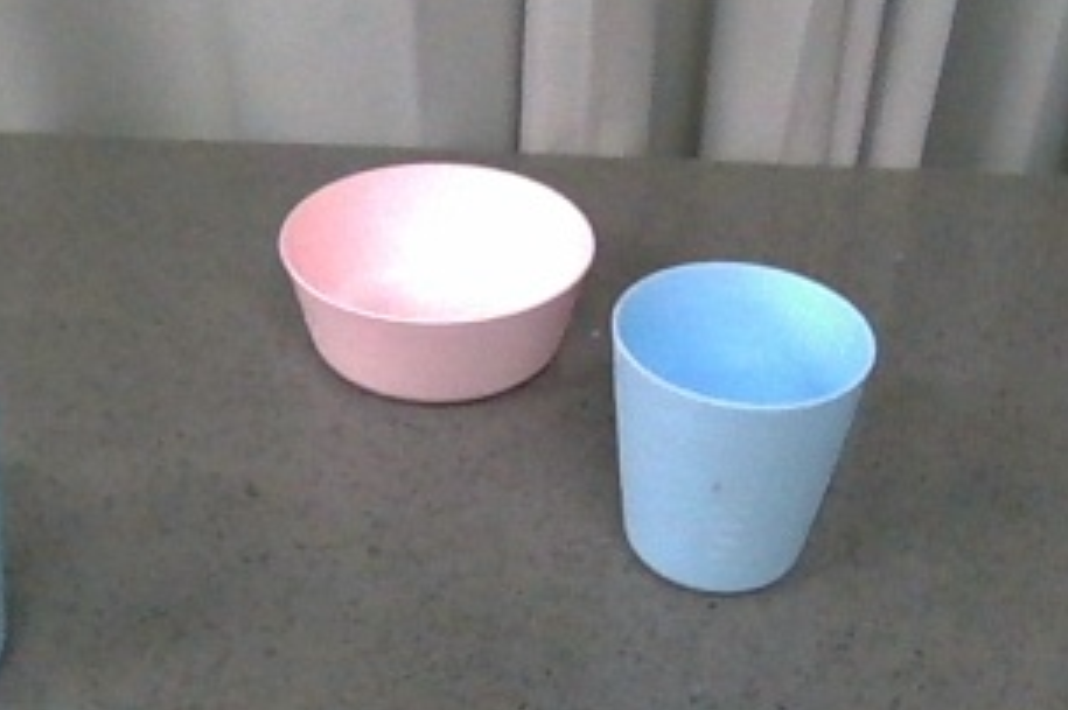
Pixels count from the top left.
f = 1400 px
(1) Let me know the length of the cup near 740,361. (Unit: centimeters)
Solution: 10.3 centimeters
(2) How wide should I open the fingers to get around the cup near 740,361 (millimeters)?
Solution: 67 millimeters
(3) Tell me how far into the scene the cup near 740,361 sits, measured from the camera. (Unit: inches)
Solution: 18.1 inches
